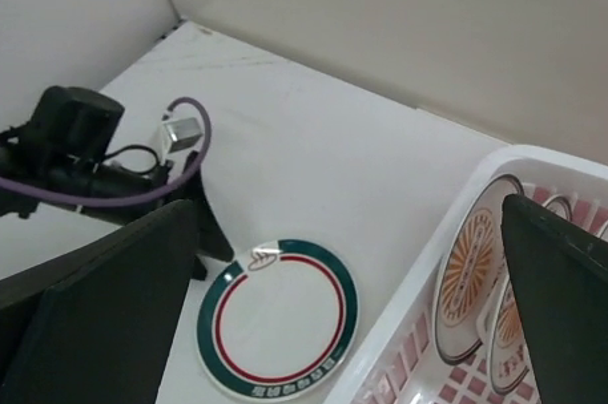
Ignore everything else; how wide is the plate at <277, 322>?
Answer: Around 6.9 in across.
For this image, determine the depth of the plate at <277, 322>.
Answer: It's 22.5 in away.
